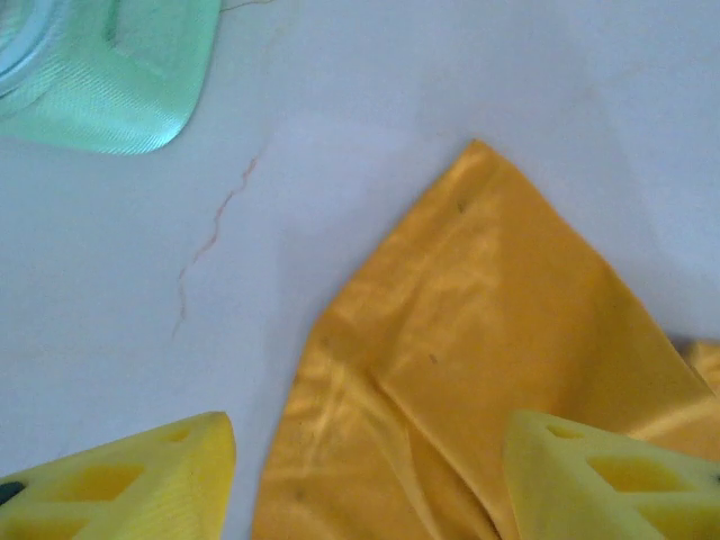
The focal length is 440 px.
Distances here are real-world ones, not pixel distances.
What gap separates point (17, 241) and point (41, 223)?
16 mm

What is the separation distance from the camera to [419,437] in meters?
0.198

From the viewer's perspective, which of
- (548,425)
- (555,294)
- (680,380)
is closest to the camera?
(548,425)

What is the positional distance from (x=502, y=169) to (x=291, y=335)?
0.380ft

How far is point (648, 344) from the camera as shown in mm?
165

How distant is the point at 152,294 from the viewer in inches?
8.18

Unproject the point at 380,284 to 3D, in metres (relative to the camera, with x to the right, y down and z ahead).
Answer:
(0.009, 0.006, 0.194)

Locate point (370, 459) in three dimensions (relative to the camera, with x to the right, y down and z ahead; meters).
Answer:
(0.005, 0.087, 0.203)

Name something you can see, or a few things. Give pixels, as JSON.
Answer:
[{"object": "thin reddish thread", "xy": [215, 225]}]

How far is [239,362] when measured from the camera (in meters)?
0.207

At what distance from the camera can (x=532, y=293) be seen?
0.608 feet

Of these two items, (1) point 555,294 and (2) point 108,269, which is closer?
(1) point 555,294

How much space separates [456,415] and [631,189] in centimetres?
11.9

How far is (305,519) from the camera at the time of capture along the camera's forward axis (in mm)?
211

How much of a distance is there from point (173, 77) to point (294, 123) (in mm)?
49

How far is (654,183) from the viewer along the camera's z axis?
0.575 feet

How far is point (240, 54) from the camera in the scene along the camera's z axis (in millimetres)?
189

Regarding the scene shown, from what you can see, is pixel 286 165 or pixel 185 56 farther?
pixel 286 165
